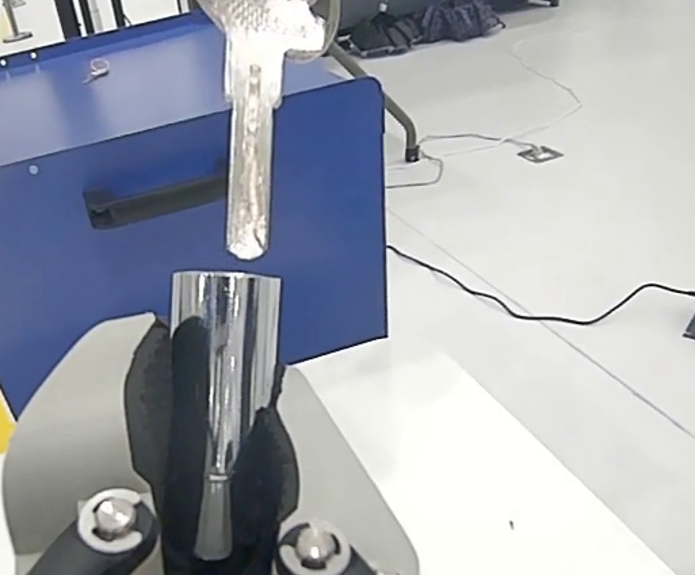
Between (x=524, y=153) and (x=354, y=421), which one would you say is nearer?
(x=354, y=421)

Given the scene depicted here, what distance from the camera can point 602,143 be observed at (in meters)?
2.73

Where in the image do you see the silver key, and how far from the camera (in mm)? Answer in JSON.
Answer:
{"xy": [255, 103], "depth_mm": 124}

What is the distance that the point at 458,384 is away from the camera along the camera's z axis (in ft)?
1.86

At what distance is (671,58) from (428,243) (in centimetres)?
211.6

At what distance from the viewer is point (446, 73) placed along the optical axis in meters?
3.77

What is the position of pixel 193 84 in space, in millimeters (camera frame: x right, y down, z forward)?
(-156, -205, 672)

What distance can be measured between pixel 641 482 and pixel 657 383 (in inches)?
12.46

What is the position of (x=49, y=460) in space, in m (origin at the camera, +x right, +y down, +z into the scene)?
(-0.046, 0.026, 0.093)

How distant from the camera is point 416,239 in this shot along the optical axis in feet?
7.18

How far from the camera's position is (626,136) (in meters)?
2.77

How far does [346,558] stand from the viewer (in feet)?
0.28

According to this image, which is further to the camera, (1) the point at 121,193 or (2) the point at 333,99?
(2) the point at 333,99

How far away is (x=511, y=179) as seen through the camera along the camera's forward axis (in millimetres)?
2518

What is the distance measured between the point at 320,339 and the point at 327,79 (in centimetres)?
24.6

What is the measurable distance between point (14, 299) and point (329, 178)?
303mm

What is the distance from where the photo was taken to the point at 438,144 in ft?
9.48

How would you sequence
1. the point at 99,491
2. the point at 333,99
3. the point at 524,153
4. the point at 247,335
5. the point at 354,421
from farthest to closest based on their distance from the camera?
the point at 524,153, the point at 333,99, the point at 354,421, the point at 247,335, the point at 99,491

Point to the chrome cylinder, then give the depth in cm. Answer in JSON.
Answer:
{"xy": [226, 374], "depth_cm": 11.6}
